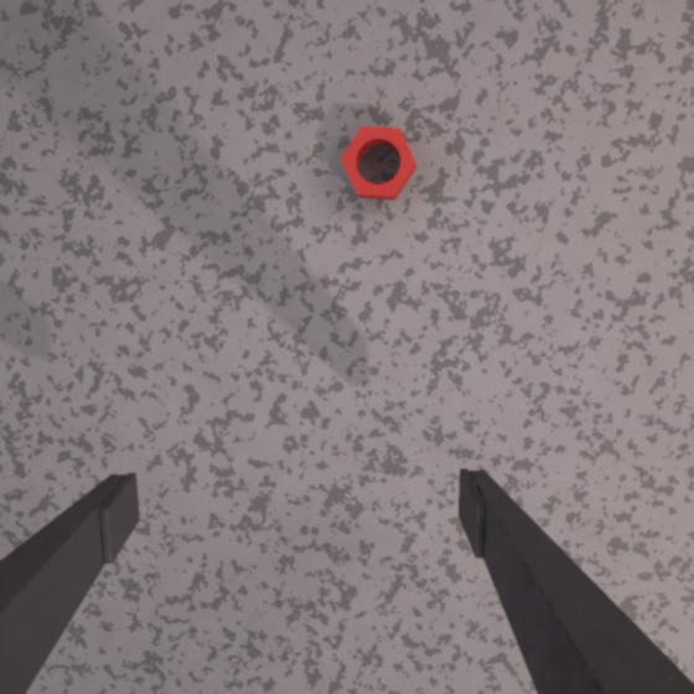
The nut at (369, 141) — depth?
7.3 inches
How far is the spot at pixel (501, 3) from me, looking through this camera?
7.3 inches
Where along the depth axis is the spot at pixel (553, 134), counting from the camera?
7.5 inches
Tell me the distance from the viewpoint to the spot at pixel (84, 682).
8.9 inches
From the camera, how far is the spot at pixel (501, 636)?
8.3 inches
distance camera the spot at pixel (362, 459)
8.1 inches
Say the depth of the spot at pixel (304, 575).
8.4 inches
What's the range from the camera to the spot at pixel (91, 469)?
8.5 inches
